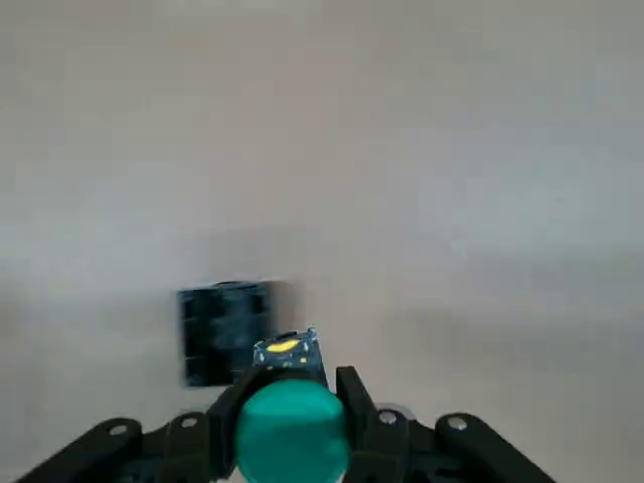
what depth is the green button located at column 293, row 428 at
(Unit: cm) 12.4
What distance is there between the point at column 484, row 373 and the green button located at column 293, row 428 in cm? 24.1
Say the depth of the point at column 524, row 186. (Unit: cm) 31.9
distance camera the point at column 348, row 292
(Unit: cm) 32.4
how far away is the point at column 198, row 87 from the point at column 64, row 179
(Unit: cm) 14.5
